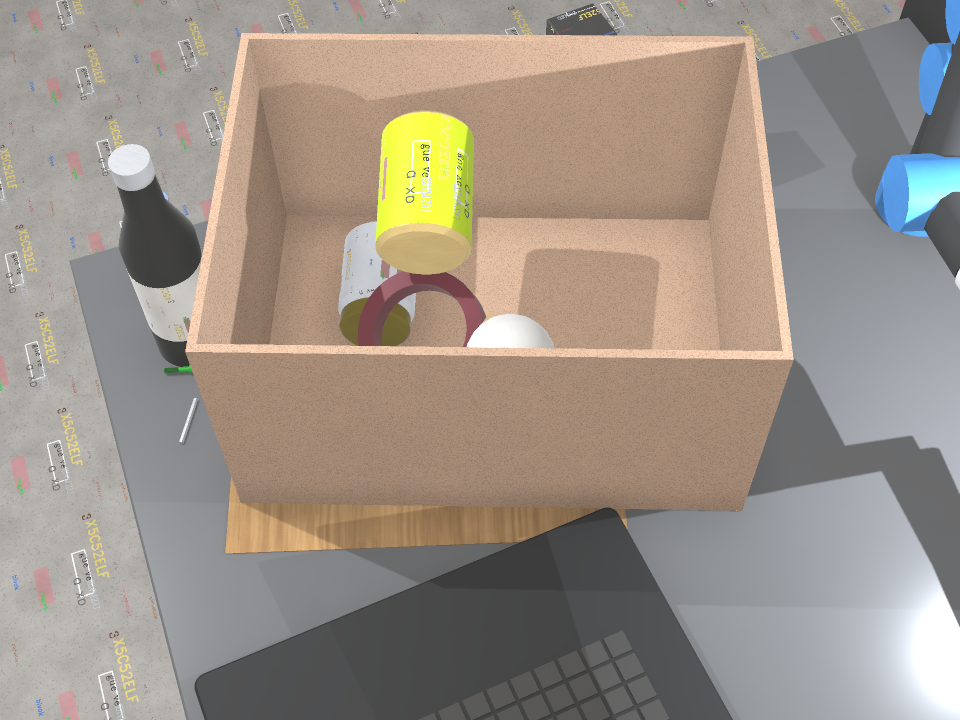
Could you estimate how far the can at (x=425, y=193) is from the camera, in cm? Just the number.
99.0
What's the z-distance of the bottle at (x=157, y=251) from the camera, in cm? Just the number.
100.0
closer to camera: the point at (x=623, y=604) or the point at (x=212, y=172)?
point at (x=623, y=604)
